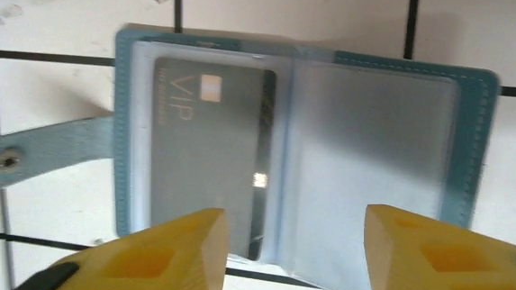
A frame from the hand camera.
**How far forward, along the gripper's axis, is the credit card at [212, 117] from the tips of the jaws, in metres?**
Approximately 0.064 m.

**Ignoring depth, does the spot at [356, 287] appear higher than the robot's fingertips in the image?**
No.

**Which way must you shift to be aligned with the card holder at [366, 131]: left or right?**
Right.

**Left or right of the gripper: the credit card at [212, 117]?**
Left.

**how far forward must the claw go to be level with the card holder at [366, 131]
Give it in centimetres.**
Approximately 4.4 cm.

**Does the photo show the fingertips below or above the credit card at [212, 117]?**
Below.

